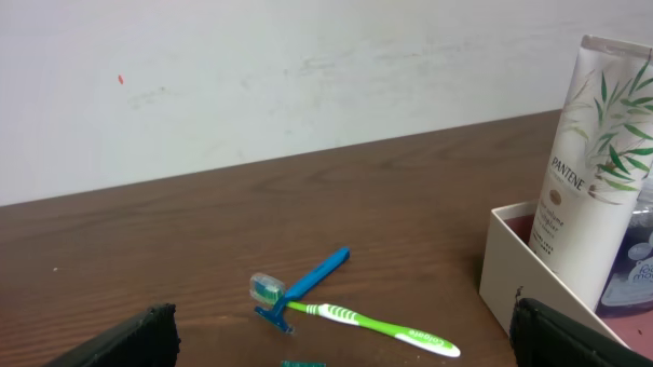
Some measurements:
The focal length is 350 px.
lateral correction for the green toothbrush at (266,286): left
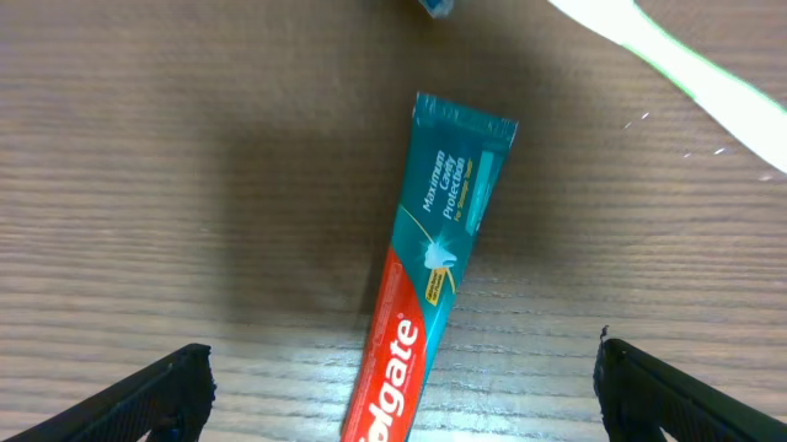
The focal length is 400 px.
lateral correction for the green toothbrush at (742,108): right
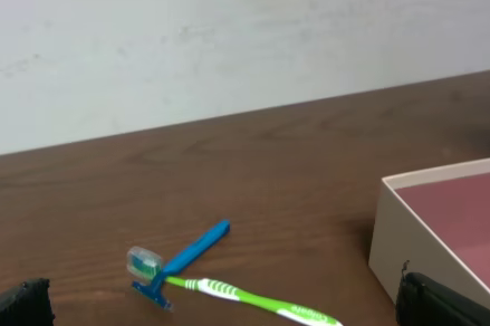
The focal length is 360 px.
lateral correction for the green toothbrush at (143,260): left
